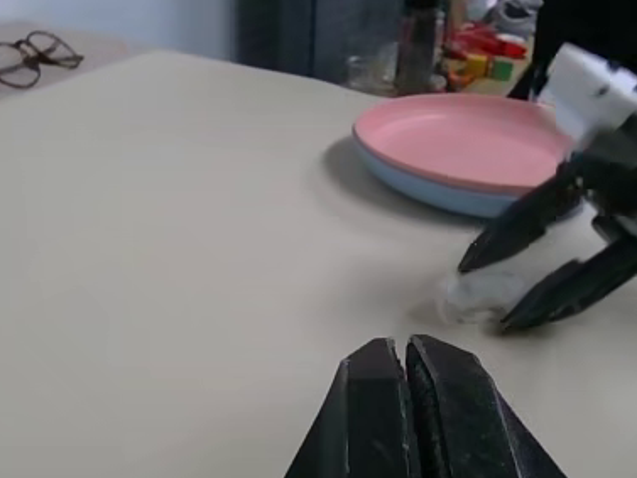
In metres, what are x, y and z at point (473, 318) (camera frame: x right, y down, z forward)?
(0.078, 0.040, 0.330)

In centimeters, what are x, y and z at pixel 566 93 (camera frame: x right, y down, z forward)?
(11.1, -6.4, 29.7)

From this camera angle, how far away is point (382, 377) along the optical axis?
3.03 inches

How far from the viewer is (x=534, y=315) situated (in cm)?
31.7

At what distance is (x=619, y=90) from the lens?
28.2 centimetres

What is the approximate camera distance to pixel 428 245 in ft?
1.300

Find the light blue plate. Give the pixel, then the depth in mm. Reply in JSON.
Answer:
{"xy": [450, 198], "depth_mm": 427}

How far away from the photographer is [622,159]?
28.6 cm

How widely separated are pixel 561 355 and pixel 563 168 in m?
0.090

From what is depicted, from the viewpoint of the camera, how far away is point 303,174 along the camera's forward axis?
1.572ft

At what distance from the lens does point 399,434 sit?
0.221ft

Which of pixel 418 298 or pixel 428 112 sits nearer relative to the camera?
pixel 418 298

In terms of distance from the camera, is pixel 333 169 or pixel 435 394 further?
pixel 333 169

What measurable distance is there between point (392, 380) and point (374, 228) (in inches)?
13.30

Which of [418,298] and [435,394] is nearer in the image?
[435,394]

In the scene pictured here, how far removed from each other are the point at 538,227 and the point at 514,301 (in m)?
0.038

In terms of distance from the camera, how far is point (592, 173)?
0.299 metres

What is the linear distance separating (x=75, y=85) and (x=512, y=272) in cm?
45.8
